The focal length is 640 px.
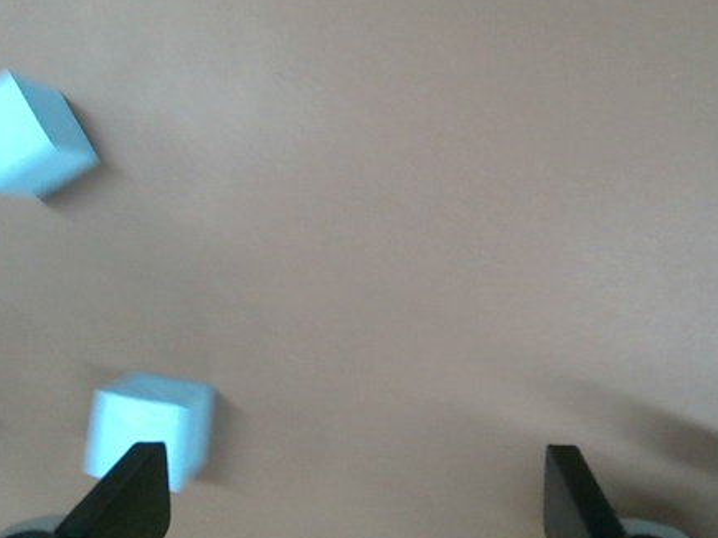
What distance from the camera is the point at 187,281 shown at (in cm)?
50.3

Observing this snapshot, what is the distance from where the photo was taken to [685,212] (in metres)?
0.46

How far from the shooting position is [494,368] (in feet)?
1.59

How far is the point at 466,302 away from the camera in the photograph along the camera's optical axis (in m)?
0.48

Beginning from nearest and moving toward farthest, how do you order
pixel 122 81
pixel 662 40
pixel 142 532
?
pixel 142 532 < pixel 662 40 < pixel 122 81

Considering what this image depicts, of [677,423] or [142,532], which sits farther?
[677,423]

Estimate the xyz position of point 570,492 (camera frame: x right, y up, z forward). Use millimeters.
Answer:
(42, -44, 127)

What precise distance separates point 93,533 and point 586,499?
0.302ft

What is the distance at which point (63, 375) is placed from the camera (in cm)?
51.7

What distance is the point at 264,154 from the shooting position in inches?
19.30

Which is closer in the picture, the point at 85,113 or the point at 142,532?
the point at 142,532

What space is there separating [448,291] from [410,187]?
3.29 inches

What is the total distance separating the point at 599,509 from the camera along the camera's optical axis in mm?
119

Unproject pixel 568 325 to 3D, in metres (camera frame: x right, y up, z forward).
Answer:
(0.158, -0.043, 0.476)

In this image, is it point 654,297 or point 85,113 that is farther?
point 85,113

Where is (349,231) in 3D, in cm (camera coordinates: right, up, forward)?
(-0.7, 2.9, 48.8)

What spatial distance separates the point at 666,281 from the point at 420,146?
21.1cm

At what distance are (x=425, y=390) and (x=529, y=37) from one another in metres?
0.28

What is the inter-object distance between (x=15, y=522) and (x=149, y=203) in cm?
27.5

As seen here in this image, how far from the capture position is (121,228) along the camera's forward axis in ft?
1.66

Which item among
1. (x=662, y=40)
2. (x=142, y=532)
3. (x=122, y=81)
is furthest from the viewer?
(x=122, y=81)

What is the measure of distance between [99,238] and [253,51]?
18.7 centimetres

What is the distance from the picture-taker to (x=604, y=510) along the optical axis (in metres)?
0.12
